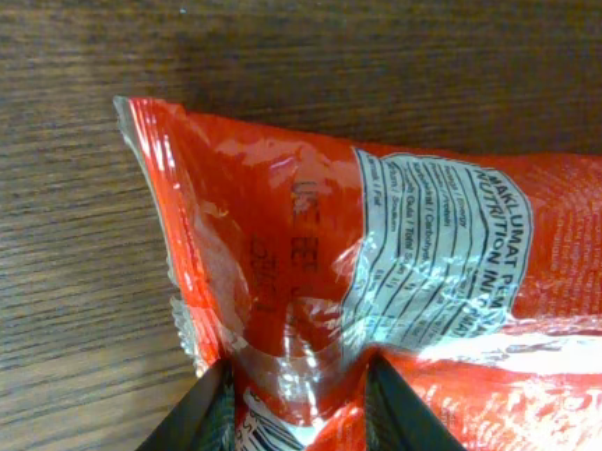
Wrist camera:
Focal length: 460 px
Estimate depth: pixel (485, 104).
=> 10 cm.
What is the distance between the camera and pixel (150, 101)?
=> 7 cm.
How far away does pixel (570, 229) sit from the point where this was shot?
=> 8 cm.
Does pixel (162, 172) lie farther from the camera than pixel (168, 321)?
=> No.
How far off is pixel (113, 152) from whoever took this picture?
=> 7 cm.
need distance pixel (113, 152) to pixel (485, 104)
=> 8 cm.
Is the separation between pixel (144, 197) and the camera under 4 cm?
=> No.
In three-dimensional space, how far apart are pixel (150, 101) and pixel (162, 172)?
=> 1 cm.
